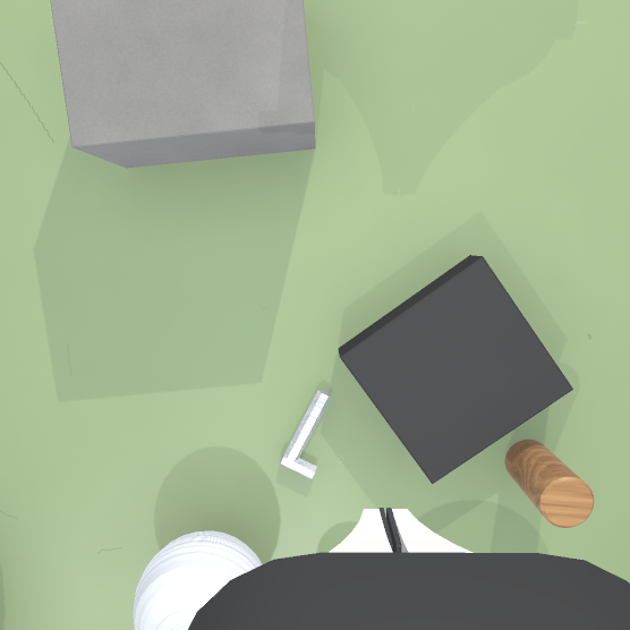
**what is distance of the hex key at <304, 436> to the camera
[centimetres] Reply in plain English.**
Roughly 25.6 cm.

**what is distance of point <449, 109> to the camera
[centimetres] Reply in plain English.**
Roughly 24.3 cm.

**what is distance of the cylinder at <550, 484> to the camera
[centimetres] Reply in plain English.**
Roughly 21.9 cm.

